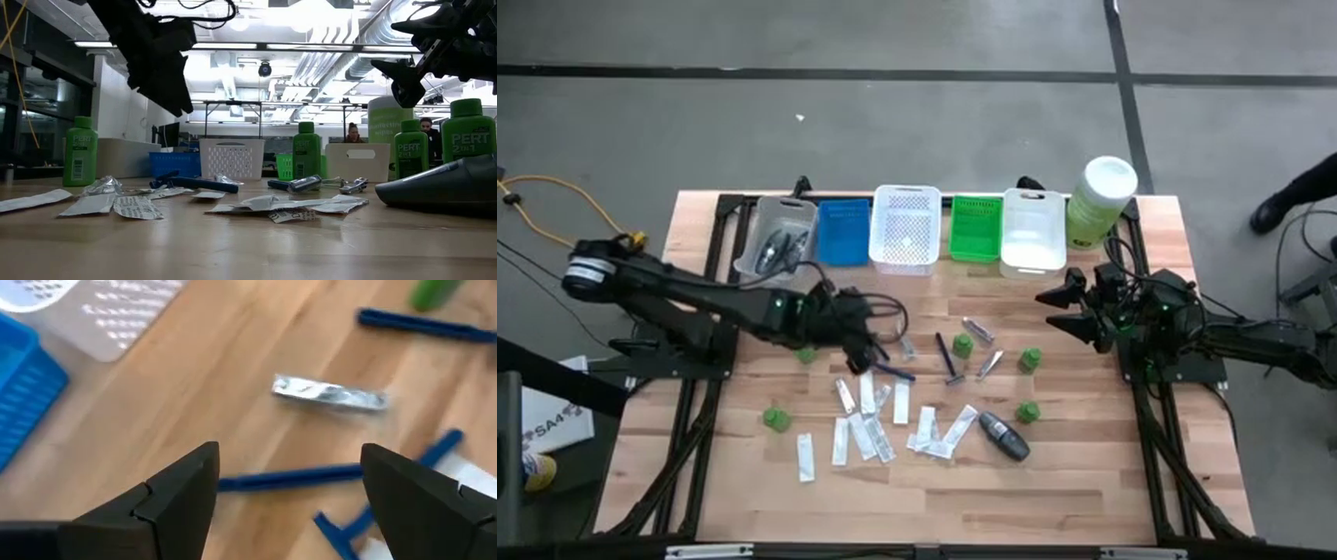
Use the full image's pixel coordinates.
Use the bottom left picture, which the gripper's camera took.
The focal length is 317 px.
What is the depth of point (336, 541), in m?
0.192
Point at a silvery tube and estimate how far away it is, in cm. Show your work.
Pixel: (330, 395)
Edge pixels: (273, 383), (386, 404)
Apparent span = √((386 − 273)² + (404 − 383)²) = 115 px
Physical span ≈ 8.1 cm
Depth = focal length × physical span / apparent span = 317 × 8.1 / 115 = 22.3 cm
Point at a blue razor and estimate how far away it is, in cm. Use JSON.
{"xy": [289, 479], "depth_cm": 20.6}
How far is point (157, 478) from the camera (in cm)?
7.7
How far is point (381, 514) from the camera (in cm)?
9.1
